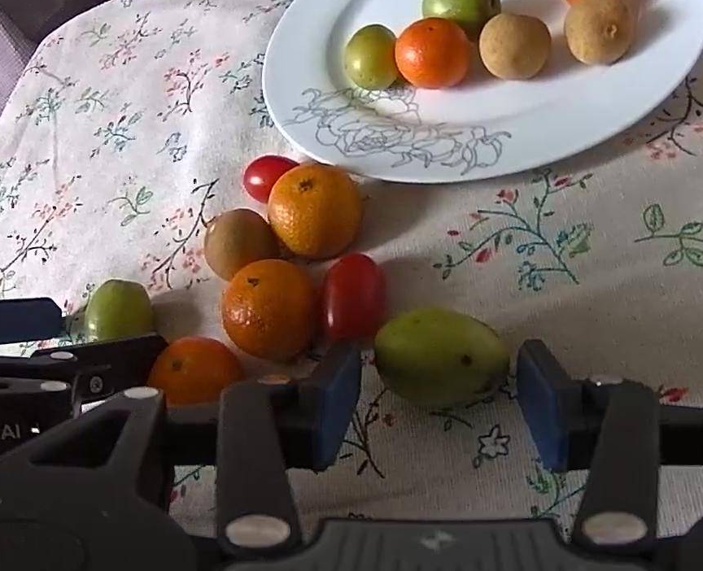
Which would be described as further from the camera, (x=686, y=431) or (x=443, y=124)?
(x=443, y=124)

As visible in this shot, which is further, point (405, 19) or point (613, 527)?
point (405, 19)

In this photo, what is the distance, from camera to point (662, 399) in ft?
0.481

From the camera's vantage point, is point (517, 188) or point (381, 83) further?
point (381, 83)

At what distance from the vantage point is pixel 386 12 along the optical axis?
27.5 cm

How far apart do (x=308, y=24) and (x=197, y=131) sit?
3.02 inches

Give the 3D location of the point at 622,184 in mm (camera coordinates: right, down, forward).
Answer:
(88, -32, 181)

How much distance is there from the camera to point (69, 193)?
1.024ft

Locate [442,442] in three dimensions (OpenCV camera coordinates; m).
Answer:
(0.025, 0.045, 0.167)

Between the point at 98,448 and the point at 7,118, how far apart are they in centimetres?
41.6

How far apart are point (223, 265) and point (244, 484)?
0.145 meters

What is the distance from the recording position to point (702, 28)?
183 mm

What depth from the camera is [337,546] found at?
0.194ft

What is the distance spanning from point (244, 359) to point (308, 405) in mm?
107

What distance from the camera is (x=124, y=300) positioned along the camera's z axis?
219 mm

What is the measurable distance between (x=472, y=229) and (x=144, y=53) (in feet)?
0.915

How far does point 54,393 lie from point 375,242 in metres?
0.118

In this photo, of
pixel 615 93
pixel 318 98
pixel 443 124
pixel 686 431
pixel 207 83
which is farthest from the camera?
pixel 207 83

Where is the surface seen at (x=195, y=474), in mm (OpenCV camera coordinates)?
(-53, 64, 192)

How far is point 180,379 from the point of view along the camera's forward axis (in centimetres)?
18.7

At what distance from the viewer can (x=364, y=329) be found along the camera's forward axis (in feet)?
0.613

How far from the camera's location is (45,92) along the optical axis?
1.301 feet

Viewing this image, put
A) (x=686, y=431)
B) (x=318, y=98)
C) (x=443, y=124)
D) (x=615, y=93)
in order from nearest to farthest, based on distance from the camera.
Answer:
(x=686, y=431) → (x=615, y=93) → (x=443, y=124) → (x=318, y=98)
